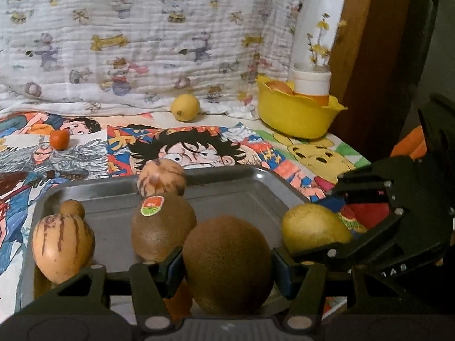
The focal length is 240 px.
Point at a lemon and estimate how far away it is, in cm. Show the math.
Pixel: (185, 106)
Endpoints: (170, 107), (200, 107)
Span in pixels = 200 - 170 = 30 px
True span ≈ 5.9 cm
Distance = focal length * true span / span in pixels = 240 * 5.9 / 30 = 47.2 cm
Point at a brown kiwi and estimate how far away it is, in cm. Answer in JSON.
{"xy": [228, 264], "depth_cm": 12.0}
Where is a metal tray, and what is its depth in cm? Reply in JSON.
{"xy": [243, 192], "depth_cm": 30.5}
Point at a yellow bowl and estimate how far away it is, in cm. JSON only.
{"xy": [295, 114], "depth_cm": 45.6}
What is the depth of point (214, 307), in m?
0.121
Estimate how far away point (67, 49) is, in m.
0.304
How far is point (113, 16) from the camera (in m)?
0.310
